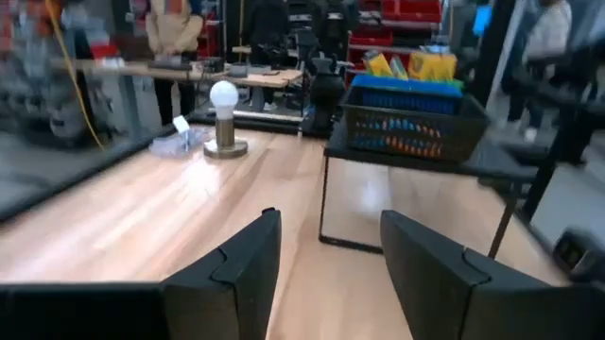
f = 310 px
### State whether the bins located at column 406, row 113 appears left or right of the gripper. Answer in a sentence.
Relative to my fingers, the bins located at column 406, row 113 are on my right.

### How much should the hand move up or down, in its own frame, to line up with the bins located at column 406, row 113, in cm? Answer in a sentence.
To line the gripper up with the bins located at column 406, row 113 in its own frame, it must move 0.3 cm up.

